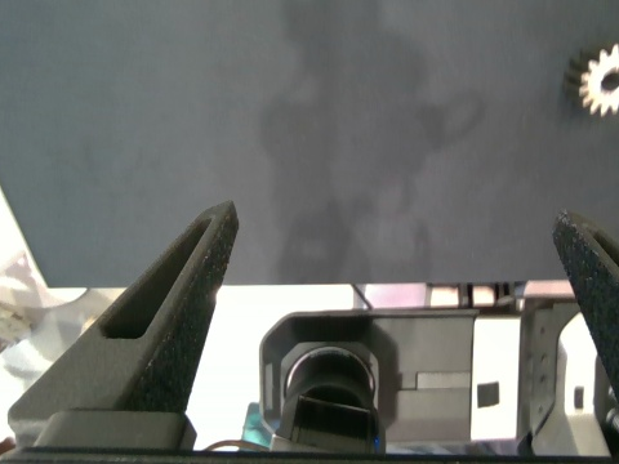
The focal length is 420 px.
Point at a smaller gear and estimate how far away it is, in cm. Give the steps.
Position in the image: (606, 75)
Endpoints: (598, 50), (615, 112)
Size in the image = √((615 − 598)² + (112 − 50)²) = 64 px
Actual size ≈ 4.3 cm
Depth = focal length × actual size ÷ size in the image = 420 × 4.3 ÷ 64 = 28.2 cm
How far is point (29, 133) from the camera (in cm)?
30.1
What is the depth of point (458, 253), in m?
0.365
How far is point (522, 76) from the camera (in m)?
0.291
